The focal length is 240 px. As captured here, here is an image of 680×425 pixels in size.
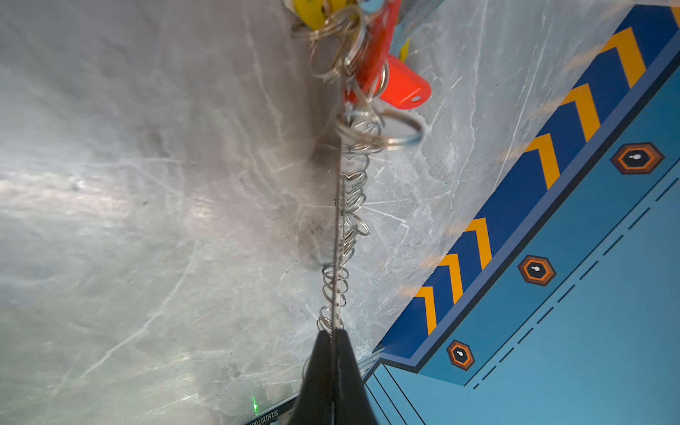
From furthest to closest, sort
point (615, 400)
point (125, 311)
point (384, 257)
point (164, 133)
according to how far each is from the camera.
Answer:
1. point (615, 400)
2. point (384, 257)
3. point (125, 311)
4. point (164, 133)

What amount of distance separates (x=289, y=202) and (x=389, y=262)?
0.18m

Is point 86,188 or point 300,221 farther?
point 300,221

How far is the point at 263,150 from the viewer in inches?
4.65

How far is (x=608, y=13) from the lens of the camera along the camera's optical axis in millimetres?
277

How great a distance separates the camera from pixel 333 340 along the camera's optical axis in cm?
8.4

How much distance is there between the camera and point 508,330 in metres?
0.41

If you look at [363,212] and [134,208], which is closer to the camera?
[134,208]

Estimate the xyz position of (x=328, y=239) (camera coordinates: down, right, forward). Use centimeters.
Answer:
(2.6, -0.3, 19.0)

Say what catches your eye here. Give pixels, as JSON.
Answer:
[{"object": "red tag", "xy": [403, 86]}, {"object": "larger split ring", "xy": [403, 132]}]

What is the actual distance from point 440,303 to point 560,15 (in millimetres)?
437

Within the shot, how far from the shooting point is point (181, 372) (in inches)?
6.81

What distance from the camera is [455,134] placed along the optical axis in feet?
0.72

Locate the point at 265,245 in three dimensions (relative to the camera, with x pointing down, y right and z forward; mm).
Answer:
(24, -42, 153)

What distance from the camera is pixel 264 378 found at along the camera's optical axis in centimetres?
26.0

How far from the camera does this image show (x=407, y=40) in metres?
0.13

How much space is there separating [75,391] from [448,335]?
0.52 m

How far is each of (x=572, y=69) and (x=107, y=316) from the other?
0.50m
